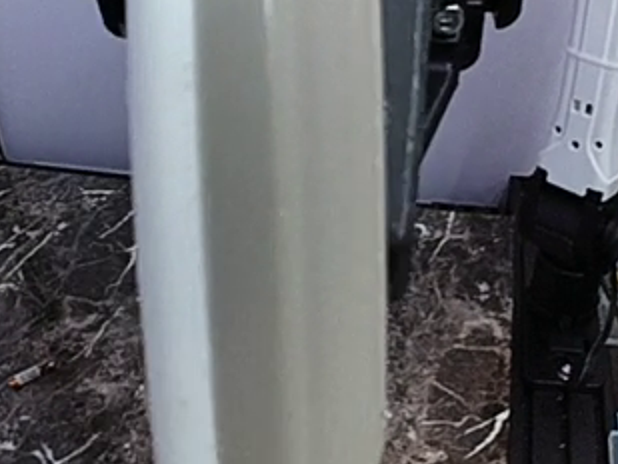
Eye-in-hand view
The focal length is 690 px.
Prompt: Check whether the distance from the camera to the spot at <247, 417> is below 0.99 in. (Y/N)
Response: N

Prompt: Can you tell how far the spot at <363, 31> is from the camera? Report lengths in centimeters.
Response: I'd estimate 7 cm.

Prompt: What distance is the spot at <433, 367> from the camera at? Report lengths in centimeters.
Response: 56 cm, roughly.

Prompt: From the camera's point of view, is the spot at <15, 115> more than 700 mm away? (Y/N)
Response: Y

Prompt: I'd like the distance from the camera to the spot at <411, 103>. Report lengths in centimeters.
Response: Roughly 8 cm from the viewpoint.

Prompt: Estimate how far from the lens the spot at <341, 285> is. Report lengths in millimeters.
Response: Around 66 mm.

